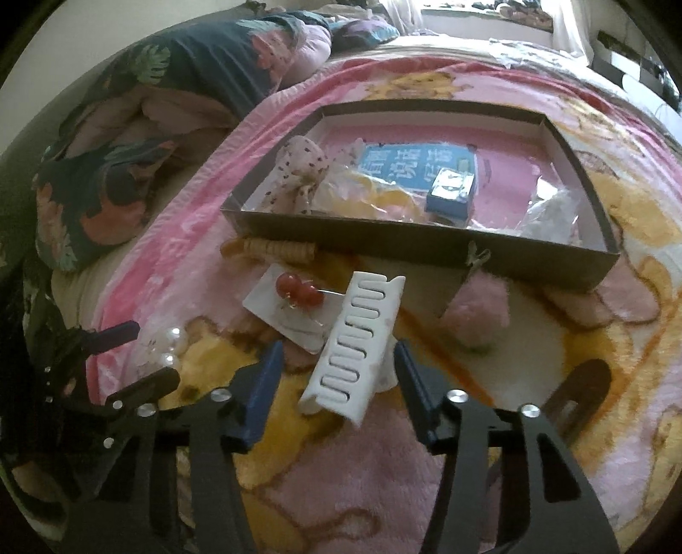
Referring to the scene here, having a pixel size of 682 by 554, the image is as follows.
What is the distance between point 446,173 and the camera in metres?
0.17

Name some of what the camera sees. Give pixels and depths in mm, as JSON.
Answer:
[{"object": "shallow cardboard box", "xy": [426, 249], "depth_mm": 150}, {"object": "pink pom-pom", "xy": [480, 315], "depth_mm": 112}, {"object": "white slotted hair clip", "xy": [356, 341], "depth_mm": 110}, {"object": "small blue box", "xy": [450, 194], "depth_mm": 160}, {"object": "polka-dot bow", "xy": [301, 171], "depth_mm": 225}]

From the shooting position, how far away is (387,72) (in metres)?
0.45

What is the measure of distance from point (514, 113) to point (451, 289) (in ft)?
0.84

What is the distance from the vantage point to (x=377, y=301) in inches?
4.62

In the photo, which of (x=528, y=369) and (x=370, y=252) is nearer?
(x=528, y=369)

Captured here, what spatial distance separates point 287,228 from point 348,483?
0.541 ft

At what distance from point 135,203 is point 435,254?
1.554 feet

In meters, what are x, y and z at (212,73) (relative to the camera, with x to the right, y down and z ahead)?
(-0.224, -0.370, 0.316)

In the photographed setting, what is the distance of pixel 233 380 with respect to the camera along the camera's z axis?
0.09 metres

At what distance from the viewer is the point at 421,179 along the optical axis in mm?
212

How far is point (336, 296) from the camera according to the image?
0.514 ft

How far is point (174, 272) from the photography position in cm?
23.7

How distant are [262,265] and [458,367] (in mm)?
158

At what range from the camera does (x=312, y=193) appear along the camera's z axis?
0.21m

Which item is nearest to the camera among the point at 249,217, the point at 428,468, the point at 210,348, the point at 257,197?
the point at 428,468

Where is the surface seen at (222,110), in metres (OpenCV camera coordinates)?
(-0.227, -0.333, 0.397)

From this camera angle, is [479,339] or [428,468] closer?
[428,468]
